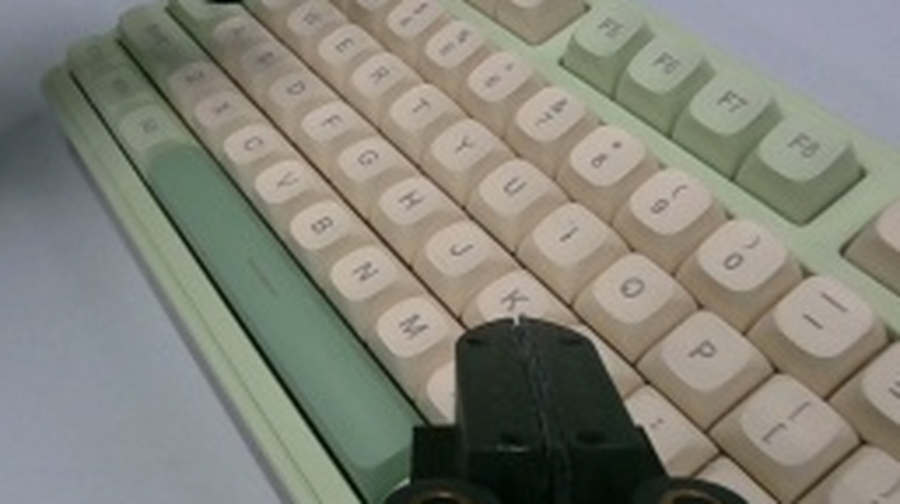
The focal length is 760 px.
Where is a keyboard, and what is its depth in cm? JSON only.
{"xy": [421, 148], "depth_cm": 18.7}
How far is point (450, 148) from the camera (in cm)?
18.1
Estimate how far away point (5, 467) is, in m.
0.190
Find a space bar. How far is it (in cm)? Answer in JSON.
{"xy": [351, 400], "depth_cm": 15.2}
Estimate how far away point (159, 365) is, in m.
0.199
